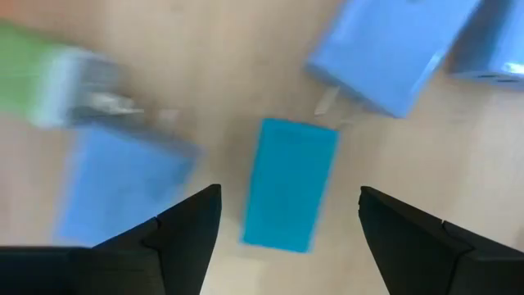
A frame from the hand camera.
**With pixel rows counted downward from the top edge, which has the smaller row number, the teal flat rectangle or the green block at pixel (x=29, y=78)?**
the green block

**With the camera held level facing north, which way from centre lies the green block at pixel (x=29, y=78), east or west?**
west

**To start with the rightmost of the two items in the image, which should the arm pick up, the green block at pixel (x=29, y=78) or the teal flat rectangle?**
the teal flat rectangle

